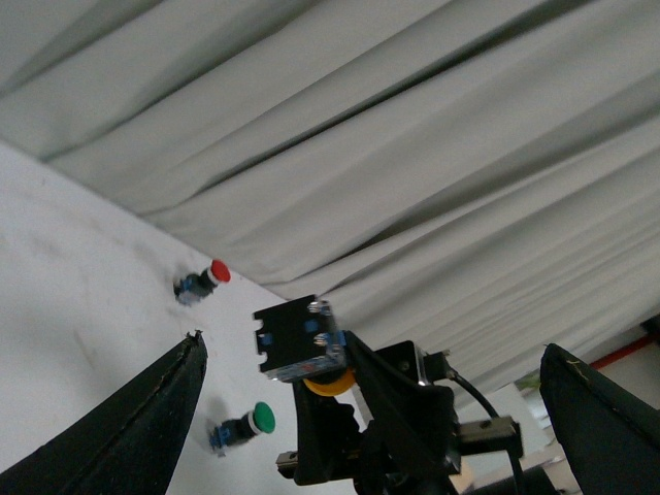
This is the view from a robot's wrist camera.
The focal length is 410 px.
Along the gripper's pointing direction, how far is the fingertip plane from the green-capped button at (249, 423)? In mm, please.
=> 237 millimeters
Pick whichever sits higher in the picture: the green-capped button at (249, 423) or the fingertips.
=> The fingertips
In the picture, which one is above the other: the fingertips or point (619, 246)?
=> Point (619, 246)
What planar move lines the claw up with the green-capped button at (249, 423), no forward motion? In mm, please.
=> Left by 104 millimeters, down by 342 millimeters
